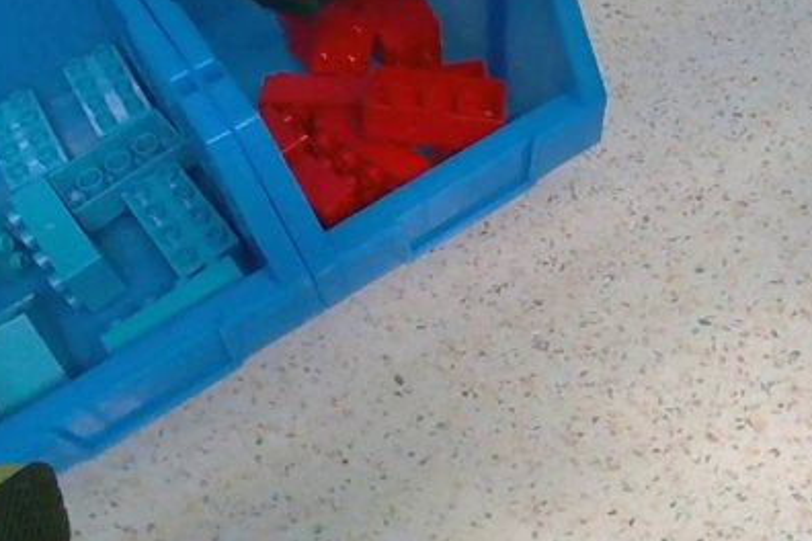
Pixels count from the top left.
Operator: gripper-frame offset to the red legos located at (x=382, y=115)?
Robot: Using the gripper's own axes, the move from the fingertips to the red legos located at (x=382, y=115) is 1.2 in left, 2.1 in down and 11.1 in forward.
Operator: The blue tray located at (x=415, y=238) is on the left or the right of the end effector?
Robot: From what I can see, left.
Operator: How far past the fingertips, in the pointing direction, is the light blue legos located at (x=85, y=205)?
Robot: About 10.7 in, forward only.
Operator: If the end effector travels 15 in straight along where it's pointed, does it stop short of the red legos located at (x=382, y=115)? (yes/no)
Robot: no
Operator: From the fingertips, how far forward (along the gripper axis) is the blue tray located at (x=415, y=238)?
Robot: Close to 9.3 in.
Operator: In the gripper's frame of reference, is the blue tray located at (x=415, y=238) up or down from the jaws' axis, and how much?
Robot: The up/down offset of the blue tray located at (x=415, y=238) from the tool axis, in the tool frame, is 3.7 in down.
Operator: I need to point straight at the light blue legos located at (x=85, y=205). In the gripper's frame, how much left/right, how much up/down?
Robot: The gripper should go 6.8 in left and 3.8 in down.
